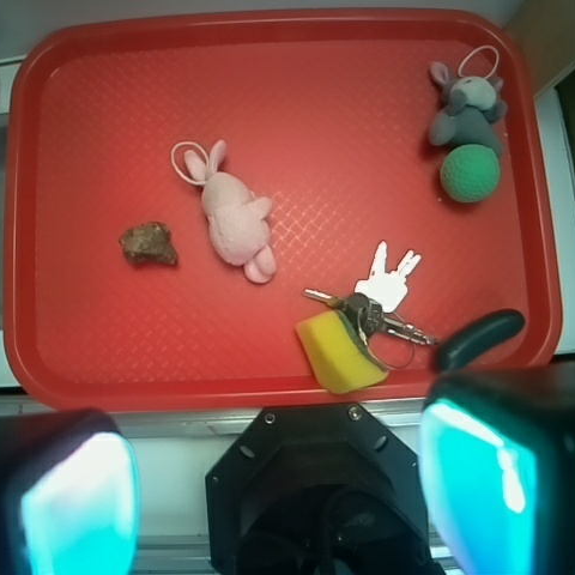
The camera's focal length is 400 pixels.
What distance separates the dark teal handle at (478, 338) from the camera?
11 in

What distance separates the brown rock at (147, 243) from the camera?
11 in

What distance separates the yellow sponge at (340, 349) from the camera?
11 in

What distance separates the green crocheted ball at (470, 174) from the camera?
11 in

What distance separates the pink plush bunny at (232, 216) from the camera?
11 in

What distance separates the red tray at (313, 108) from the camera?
12 in

